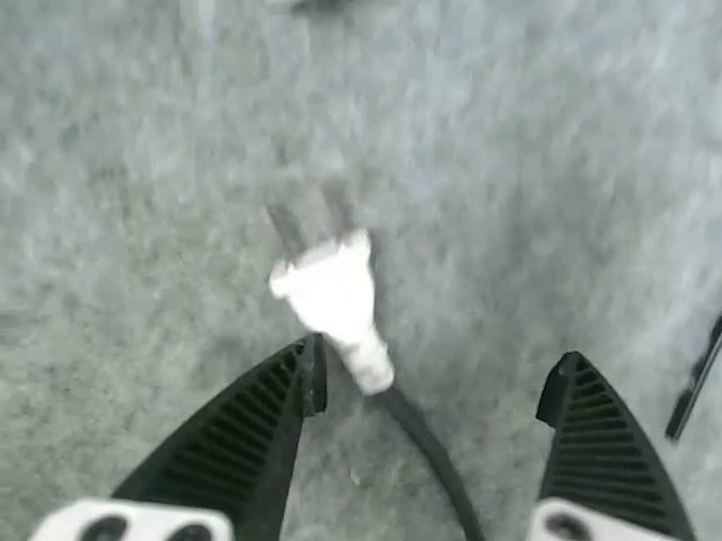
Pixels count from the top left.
**Question:** The white two-prong plug near 329,291 is how far from point 290,338 (millimetres)? A rough figure will do.
**Answer:** 17 mm.

**Question:** How far is point 43,517 from me, looking through this camera?
Options: 184 mm | 129 mm
**Answer:** 129 mm

**Question:** How much distance separates the camera from the white two-prong plug near 329,291?
Options: 122 mm | 190 mm
**Answer:** 122 mm

**Question:** Looking at this photo, what's the depth of point 61,249?
Options: 112 mm | 63 mm | 35 mm
**Answer:** 112 mm

**Question:** Which is nearer to us in this shot, point 61,467 or point 530,413?
Options: point 61,467 | point 530,413
**Answer:** point 61,467

**Question:** Where along the depth axis is point 290,338, counting from the camera?
Options: 128 mm | 58 mm
**Answer:** 128 mm

**Question:** How much distance lies between point 141,380 and point 530,413, point to point?
Options: 162 mm | 46 mm | 107 mm | 70 mm
**Answer:** 107 mm

**Question:** Work out how far point 141,380 is from the camera's viewpoint.
Options: 124 mm | 48 mm | 77 mm
**Answer:** 124 mm

